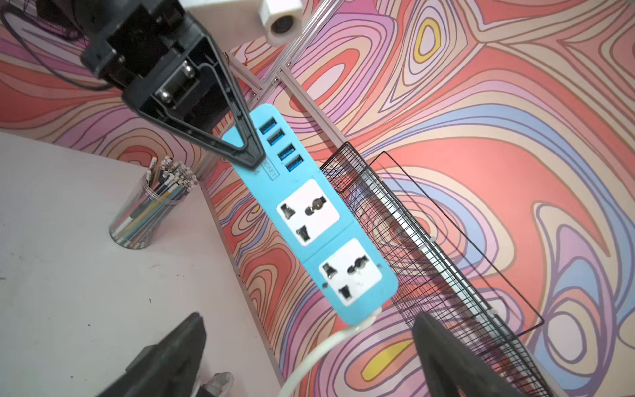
Prompt: What is the current distance between the fingertips and the strip at (x=309, y=213)? Roughly is fine.
Response: 79 mm

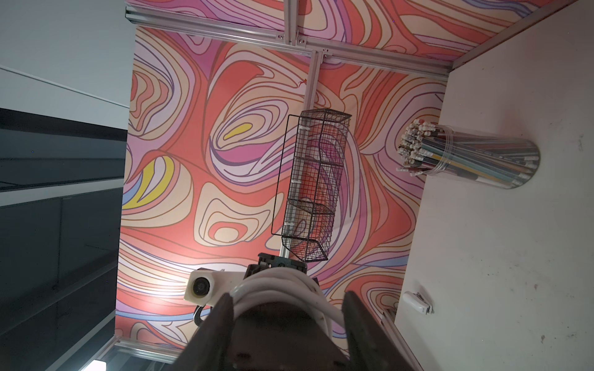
Prompt: What is the current distance between the fingertips and the pencil cup at (x=469, y=161)? Roughly is fine.
Response: 394 mm

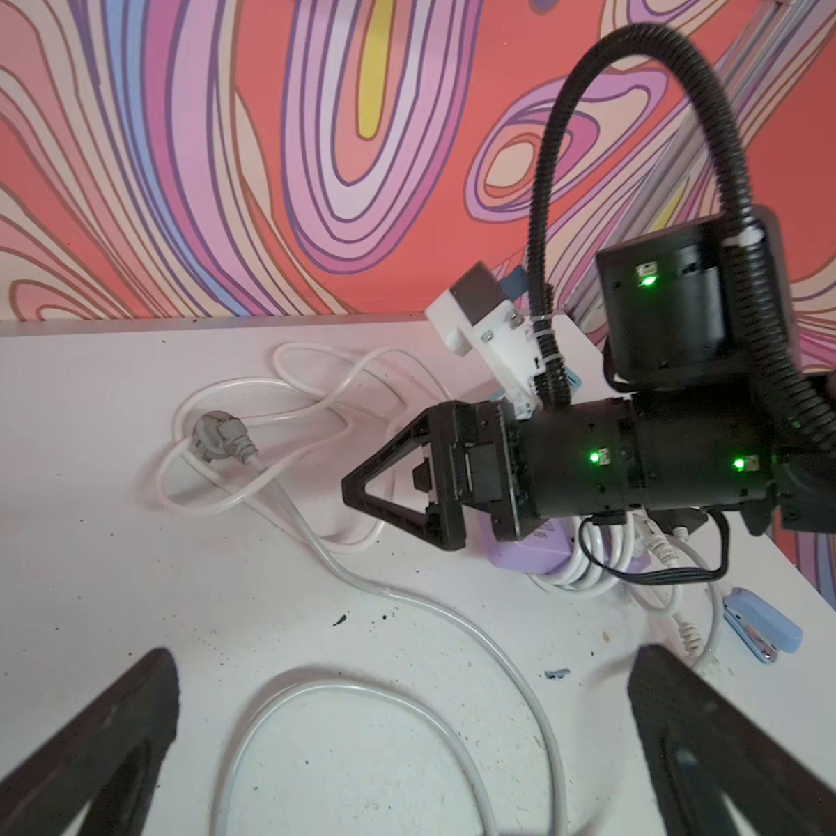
Prompt: What is the current distance between the fingertips and the lavender power strip at (x=529, y=556)? Roughly is fine.
Response: 275 mm

